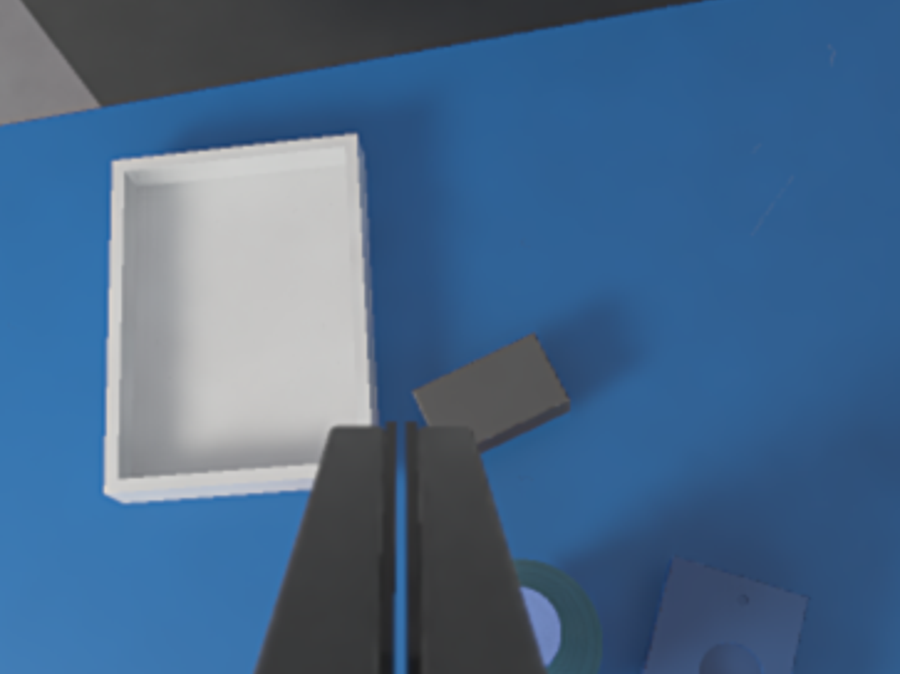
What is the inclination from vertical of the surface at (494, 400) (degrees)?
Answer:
90
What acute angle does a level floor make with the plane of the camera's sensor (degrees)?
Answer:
17
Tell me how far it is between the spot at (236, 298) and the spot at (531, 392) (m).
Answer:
0.169
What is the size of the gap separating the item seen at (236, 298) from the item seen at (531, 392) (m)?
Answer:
0.021
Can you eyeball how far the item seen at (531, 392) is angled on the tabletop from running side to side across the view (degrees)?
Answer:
25
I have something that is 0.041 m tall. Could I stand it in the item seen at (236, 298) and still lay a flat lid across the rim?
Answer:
no
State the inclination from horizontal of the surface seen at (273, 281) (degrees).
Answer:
0
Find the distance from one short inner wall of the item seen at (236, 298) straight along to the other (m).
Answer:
0.171
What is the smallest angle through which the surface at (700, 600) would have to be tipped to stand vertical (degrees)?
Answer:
90
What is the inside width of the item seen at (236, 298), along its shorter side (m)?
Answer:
0.123
